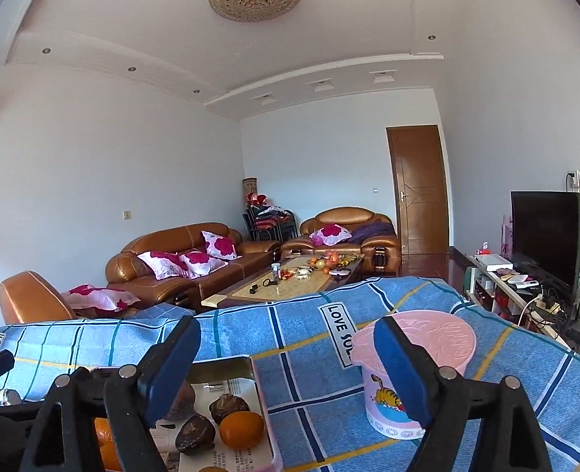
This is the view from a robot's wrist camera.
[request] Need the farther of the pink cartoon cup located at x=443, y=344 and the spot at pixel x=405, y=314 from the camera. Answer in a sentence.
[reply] My answer is the spot at pixel x=405, y=314.
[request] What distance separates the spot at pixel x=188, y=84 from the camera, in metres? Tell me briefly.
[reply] Roughly 2.93 m from the viewpoint.
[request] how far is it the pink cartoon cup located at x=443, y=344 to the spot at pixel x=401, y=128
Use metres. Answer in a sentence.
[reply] I'd say 4.35 m.
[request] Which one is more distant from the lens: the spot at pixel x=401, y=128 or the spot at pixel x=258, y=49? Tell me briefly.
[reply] Probably the spot at pixel x=401, y=128.
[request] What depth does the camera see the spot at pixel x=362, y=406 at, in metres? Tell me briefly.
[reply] 0.20 m or so.
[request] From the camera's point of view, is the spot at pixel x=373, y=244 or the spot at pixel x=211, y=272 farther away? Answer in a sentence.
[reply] The spot at pixel x=373, y=244 is further away.
